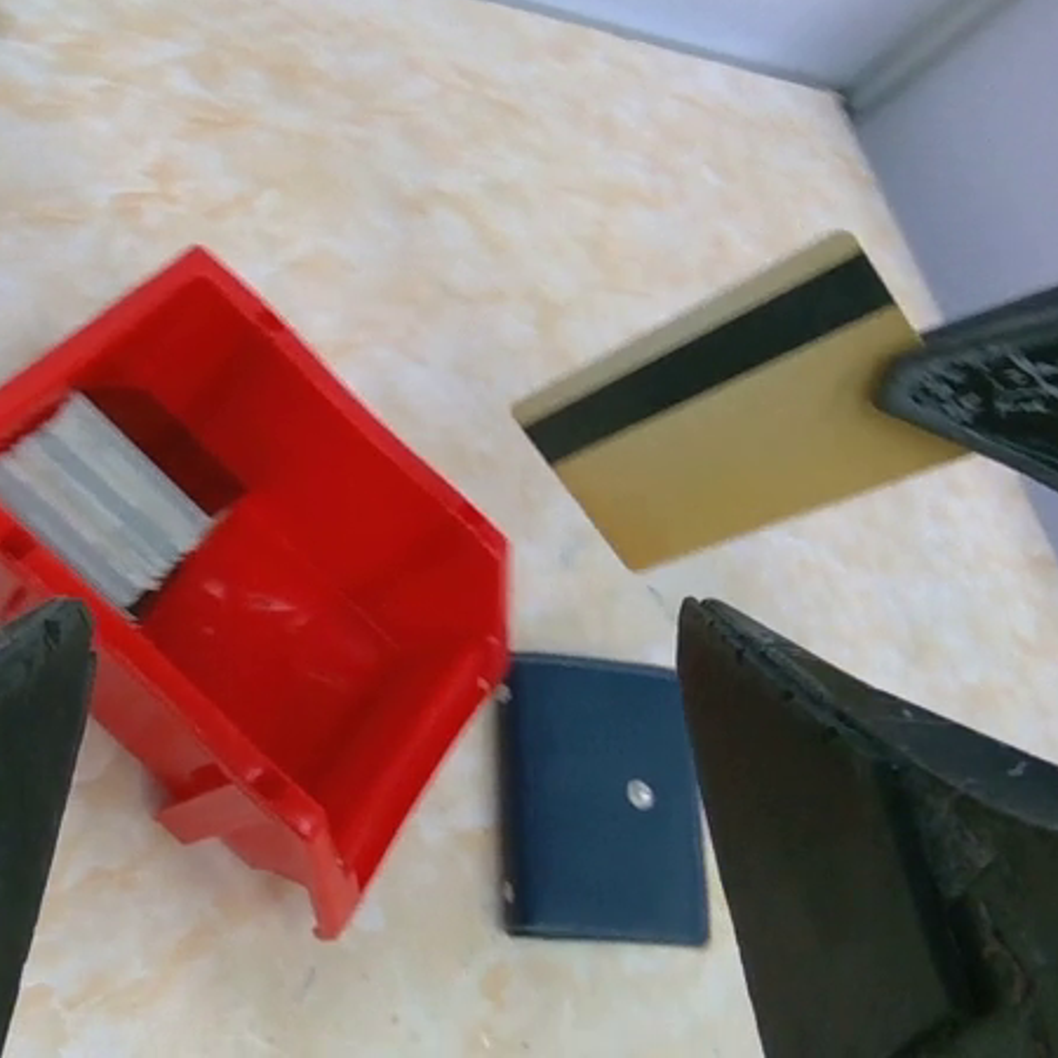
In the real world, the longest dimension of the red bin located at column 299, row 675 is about 17.7 cm.
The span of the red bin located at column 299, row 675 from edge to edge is 12.5 cm.
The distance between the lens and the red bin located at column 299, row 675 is 36.5 cm.
